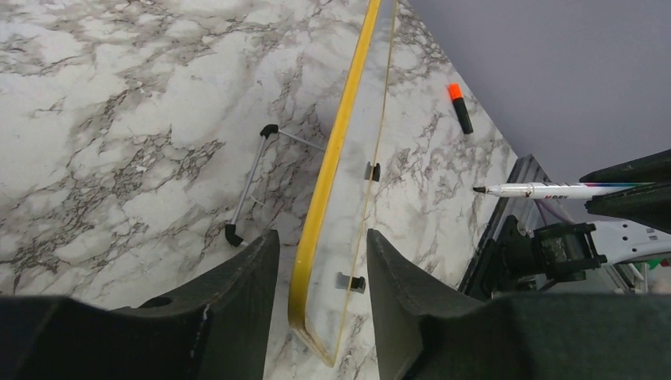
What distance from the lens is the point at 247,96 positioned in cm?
42.3

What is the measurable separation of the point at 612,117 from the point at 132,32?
0.817m

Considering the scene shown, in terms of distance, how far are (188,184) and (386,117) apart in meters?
0.334

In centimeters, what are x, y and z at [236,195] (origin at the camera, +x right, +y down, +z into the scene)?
(-11.2, 0.2, 37.6)

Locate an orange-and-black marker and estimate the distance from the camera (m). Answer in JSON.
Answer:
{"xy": [460, 108], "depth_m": 0.683}

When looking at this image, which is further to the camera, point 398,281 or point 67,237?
point 67,237

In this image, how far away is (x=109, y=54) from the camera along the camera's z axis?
346mm

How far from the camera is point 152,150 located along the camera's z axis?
34.1 centimetres

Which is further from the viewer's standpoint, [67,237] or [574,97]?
[574,97]

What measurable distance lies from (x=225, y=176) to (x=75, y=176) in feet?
0.433

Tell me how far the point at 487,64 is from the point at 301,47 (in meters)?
0.449

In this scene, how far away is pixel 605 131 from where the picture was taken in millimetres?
685

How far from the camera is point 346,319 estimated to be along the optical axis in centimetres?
40.4

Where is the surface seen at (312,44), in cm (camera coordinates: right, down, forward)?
(-3.9, -22.6, 51.7)

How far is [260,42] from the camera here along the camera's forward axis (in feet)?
1.513

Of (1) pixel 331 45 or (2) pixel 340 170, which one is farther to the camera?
(1) pixel 331 45

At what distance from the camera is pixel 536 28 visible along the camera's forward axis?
25.59 inches

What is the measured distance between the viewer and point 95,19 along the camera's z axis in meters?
0.349
